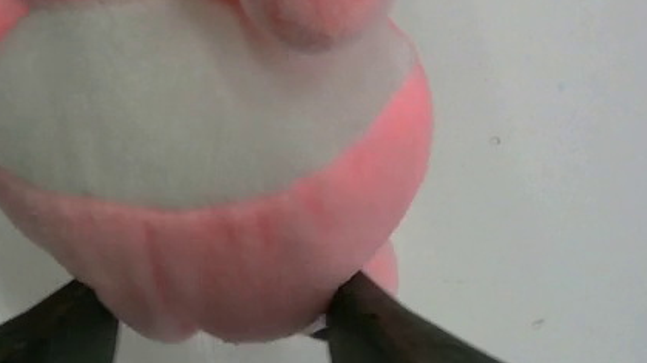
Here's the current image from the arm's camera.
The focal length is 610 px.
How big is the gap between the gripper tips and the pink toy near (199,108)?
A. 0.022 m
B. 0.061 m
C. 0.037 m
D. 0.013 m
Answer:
B.
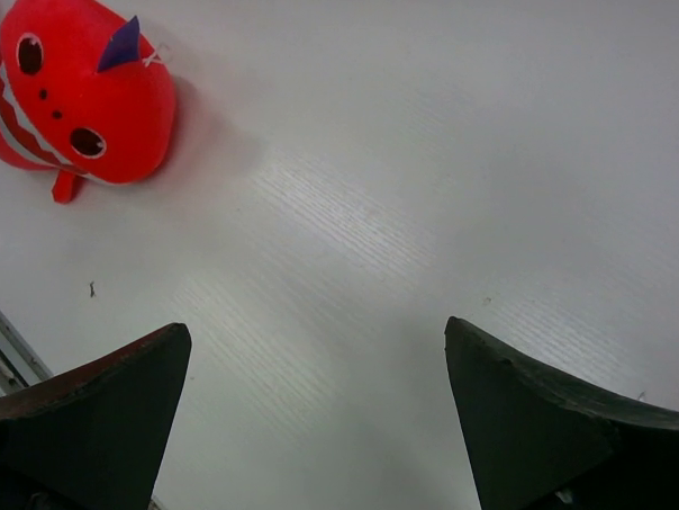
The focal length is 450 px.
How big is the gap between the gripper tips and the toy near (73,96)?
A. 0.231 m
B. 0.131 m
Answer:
A.
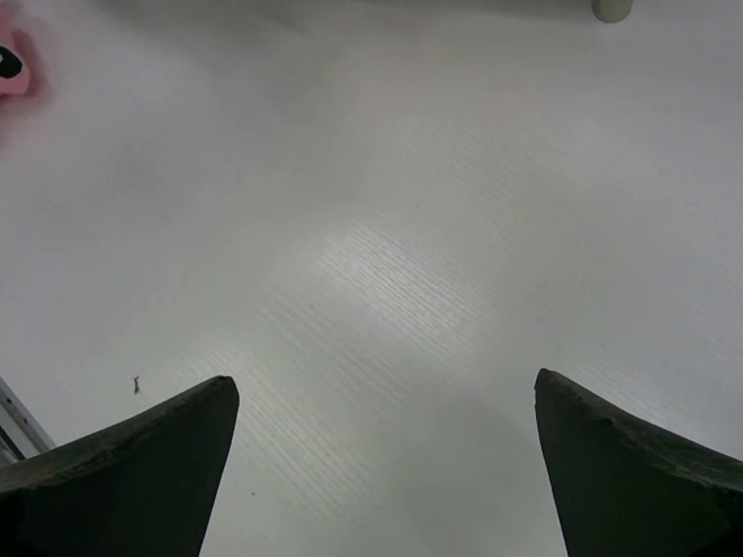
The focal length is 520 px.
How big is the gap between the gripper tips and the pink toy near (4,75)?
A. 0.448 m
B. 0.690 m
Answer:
A.
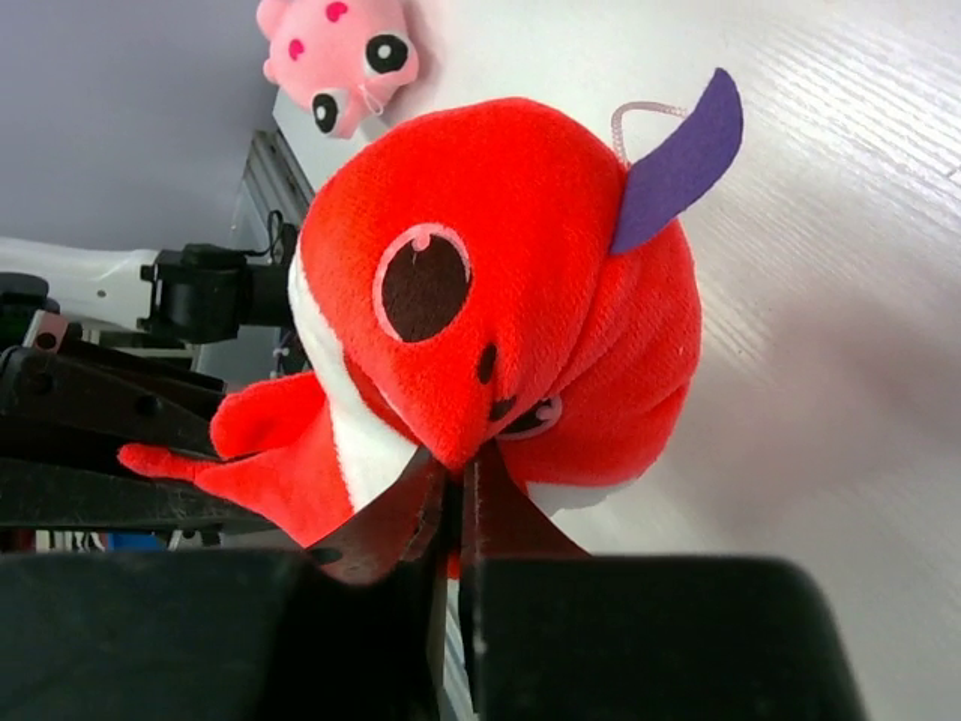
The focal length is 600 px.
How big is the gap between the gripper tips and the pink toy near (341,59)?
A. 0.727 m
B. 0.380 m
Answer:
B.
